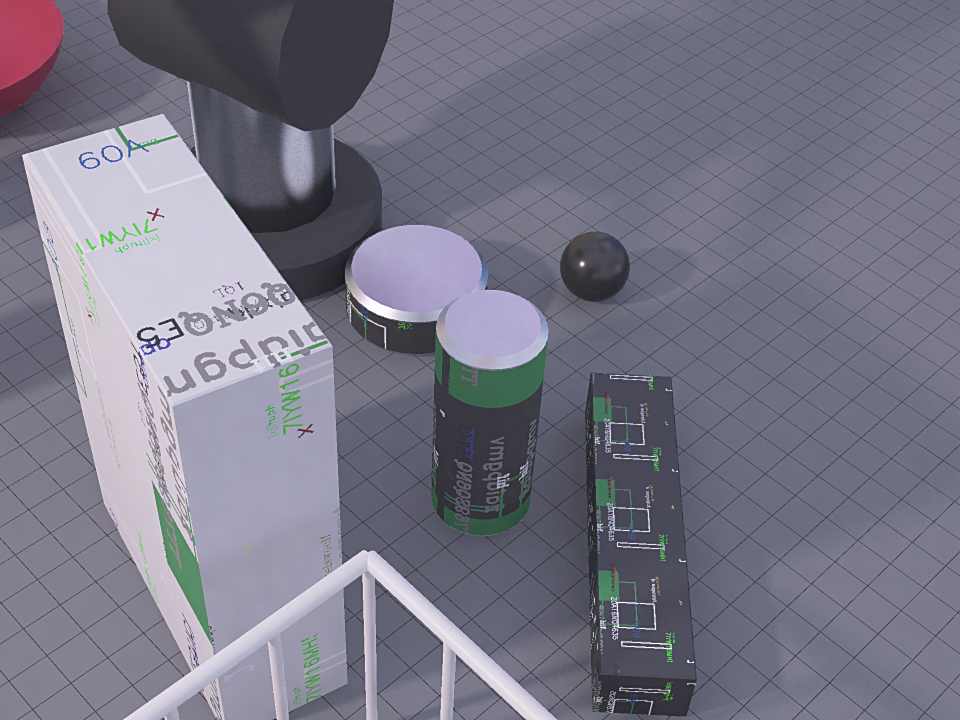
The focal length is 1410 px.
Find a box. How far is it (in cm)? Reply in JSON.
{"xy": [637, 549], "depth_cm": 69.8}
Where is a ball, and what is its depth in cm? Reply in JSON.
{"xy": [594, 266], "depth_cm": 84.2}
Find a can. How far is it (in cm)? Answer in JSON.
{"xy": [486, 410], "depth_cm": 66.8}
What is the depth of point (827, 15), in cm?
111.4
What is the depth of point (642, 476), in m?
0.731
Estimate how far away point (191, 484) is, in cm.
52.2
